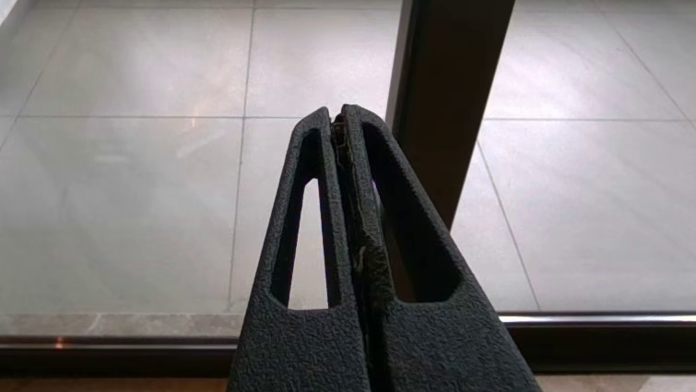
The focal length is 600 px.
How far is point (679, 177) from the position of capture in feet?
5.321

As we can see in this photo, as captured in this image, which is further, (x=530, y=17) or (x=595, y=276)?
(x=530, y=17)

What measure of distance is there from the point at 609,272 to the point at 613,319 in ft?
1.249

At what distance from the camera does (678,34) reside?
6.834 feet

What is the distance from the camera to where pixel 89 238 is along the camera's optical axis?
1283mm

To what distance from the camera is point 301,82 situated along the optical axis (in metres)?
1.787

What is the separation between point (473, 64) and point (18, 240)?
1105 mm

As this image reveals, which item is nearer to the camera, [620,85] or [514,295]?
[514,295]

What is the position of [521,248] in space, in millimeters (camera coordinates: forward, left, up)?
(1446, -399, -119)

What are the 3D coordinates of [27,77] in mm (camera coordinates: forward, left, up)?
(1633, 940, 346)

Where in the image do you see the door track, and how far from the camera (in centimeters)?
(67, 351), 99.0 centimeters

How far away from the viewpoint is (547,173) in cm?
162.4

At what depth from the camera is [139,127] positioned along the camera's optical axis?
1.556 m

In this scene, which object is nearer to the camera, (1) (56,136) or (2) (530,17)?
(1) (56,136)

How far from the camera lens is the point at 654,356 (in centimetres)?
113.5

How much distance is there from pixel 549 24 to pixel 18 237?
1.826 m

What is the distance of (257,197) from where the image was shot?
1457mm

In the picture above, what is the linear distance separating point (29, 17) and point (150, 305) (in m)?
1.218
